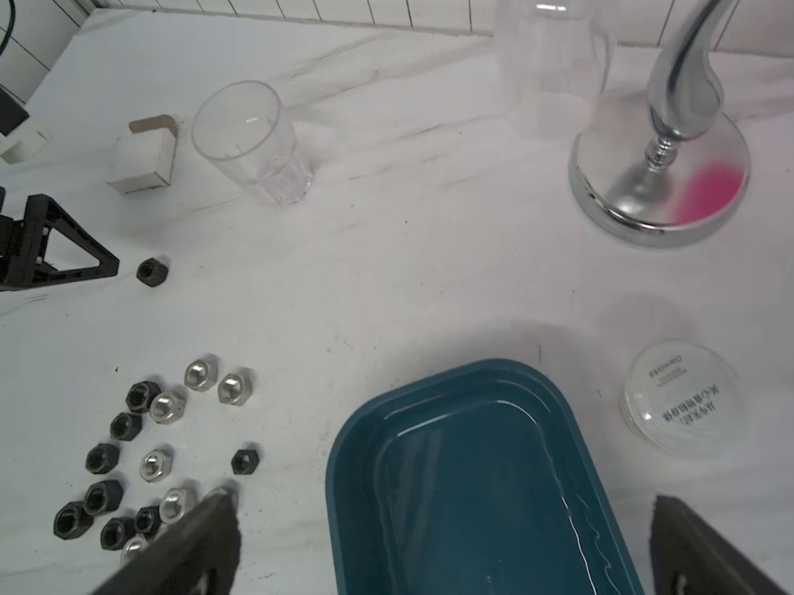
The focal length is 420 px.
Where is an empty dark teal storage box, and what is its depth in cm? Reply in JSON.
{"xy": [475, 522], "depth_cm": 30.4}
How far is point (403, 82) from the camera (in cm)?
48.2
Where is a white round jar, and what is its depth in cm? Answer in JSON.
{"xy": [681, 404], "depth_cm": 26.6}
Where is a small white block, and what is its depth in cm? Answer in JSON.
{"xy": [143, 162], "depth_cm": 47.0}
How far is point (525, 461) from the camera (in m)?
0.31
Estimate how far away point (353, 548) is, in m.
0.27
